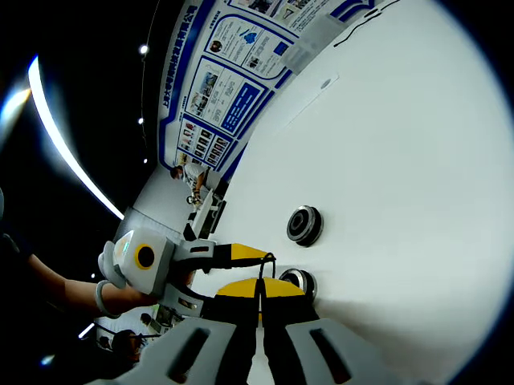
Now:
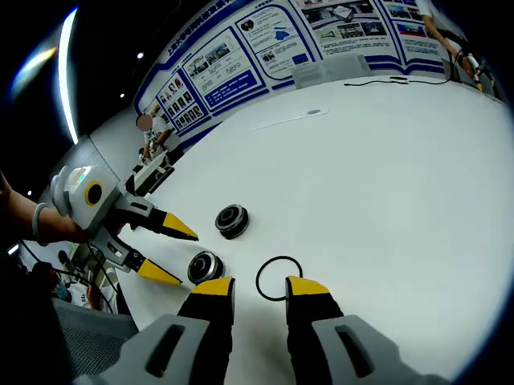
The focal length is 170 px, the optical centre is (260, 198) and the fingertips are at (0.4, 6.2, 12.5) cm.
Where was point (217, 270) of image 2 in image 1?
[307, 286]
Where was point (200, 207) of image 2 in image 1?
[265, 225]
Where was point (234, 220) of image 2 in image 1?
[306, 224]
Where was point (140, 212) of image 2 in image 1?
[202, 255]
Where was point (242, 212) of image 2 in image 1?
[312, 213]
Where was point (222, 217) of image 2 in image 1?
[292, 226]
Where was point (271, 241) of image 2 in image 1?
[355, 230]
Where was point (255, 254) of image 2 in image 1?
[343, 252]
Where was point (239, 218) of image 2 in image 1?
[312, 220]
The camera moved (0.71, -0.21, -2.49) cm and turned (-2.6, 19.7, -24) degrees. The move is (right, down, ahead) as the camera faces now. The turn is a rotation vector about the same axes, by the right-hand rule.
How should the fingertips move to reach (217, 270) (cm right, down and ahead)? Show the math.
In image 1: (307, 286)
Lens distortion: too large to triangulate
Estimated depth ≈ 15.9 cm
Right of the camera ≈ -4.4 cm
Down from the camera ≈ 7.4 cm
From the fingertips = (right, down, depth) - fingertips = (-4.4, 7.4, 15.9) - (0.4, 6.2, 12.5) = (-4.8, 1.2, 3.4) cm
Is that point where the fingertips would close? no
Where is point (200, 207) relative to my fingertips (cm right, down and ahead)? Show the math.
In image 1: (265, 225)
Lens distortion: small
With the camera's turn undone = (265, 225) rotated by (2.6, -19.7, 24) degrees = (196, 206)
Parallax in x = 196 - 200 = -4 px, too small to triangulate
Estimated depth ≈ 30.2 cm
Right of the camera ≈ -11.1 cm
Down from the camera ≈ 1.6 cm
From the fingertips = (right, down, depth) - fingertips = (-11.1, 1.6, 30.2) - (0.4, 6.2, 12.5) = (-11.5, -4.6, 17.7) cm
Is that point where the fingertips would close? no
